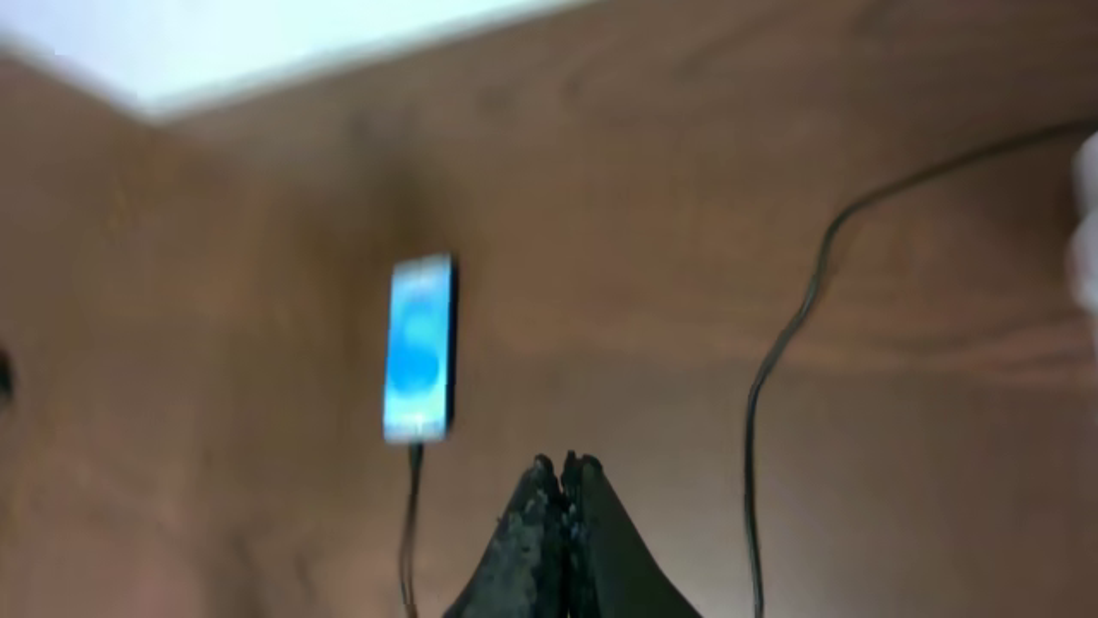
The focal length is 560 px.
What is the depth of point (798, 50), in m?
0.424
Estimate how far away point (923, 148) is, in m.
0.367
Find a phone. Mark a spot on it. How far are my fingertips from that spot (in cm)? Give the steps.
Where the fingertips would meet: pixel (542, 511), depth: about 9.5 cm
Phone: pixel (424, 277), depth: about 52.4 cm
Ahead = object depth - fingertip depth = 52.4 - 9.5 = 42.9 cm
Right of the fingertips: about -11.2 cm
Down from the fingertips: about -6.2 cm
Total distance = sqrt(ahead^2 + right^2 + down^2) = sqrt(42.9^2 + (-11.2)^2 + (-6.2)^2) = 44.8 cm
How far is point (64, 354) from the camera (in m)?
0.830
